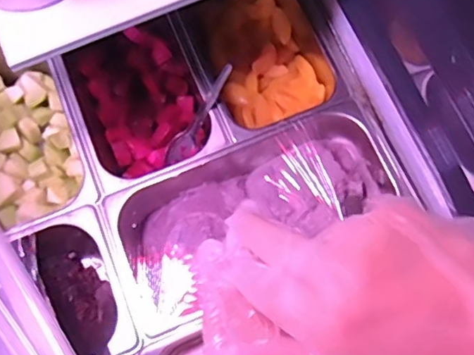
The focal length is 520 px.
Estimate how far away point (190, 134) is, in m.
0.63
